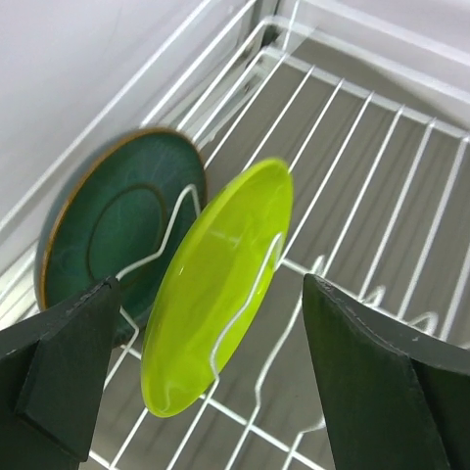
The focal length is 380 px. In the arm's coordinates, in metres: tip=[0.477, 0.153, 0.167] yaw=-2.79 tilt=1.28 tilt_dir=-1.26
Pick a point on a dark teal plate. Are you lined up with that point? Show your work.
Dark teal plate: pixel (118, 235)
Where the gripper would land if it went straight down: (189, 336)
Offset right in the picture ≈ -0.045 m
Offset up in the picture ≈ 0.045 m
Picture right, in the arm's axes = (cos(yaw), sin(yaw)) = (cos(-2.79), sin(-2.79)) = (-0.939, -0.344)
Picture up, in the arm's axes = (-sin(yaw), cos(yaw)) = (0.344, -0.939)
Move = offset right * picture right + offset up * picture up = -0.045 * (-0.939, -0.344) + 0.045 * (0.344, -0.939) = (0.058, -0.027) m
New position = tip + move = (0.477, 0.153) + (0.058, -0.027) = (0.535, 0.126) m
Distance to move = sqrt(0.058^2 + (-0.027)^2) = 0.064 m
Lined up (within 0.02 m)? 0.064 >= 0.02, so no
